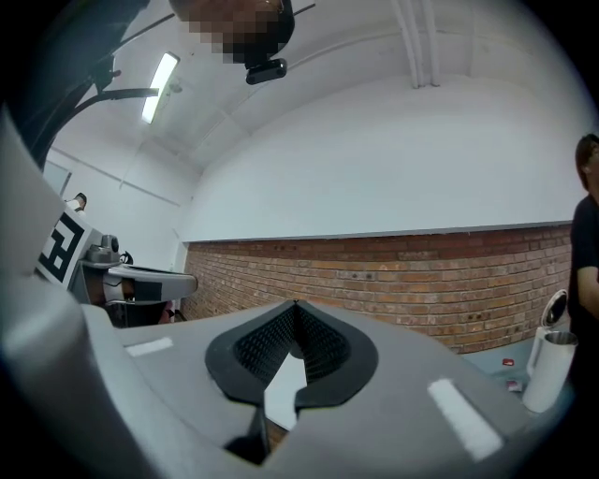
[request] Estimate how far from the lens the point at (424, 181) is. Reply in plain English.
[reply] The camera's distance to the point at (424, 181) comes out to 571 millimeters.
[request] Distance of the point at (237, 242) from the lens? Reply in plain English.
[reply] From the lens, the point at (237, 242) is about 1465 millimeters away.
[request] Depth to the point at (191, 157), please. Reply in plain English.
[reply] The scene depth at the point at (191, 157) is 2236 millimeters.
[request] I want the one farther from the camera, the point at (422, 172) or the point at (219, 248). Reply in plain English.
[reply] Comparing the point at (219, 248) and the point at (422, 172), the more distant object is the point at (219, 248).
[request] Give me the range from the camera to the point at (308, 145). Reply in plain English.
[reply] Relative to the camera, the point at (308, 145) sits at a depth of 1076 millimeters.
[request] What's the z-distance of the point at (349, 220) from the camera? Reply in plain English.
[reply] In camera coordinates, the point at (349, 220) has a depth of 748 millimeters.
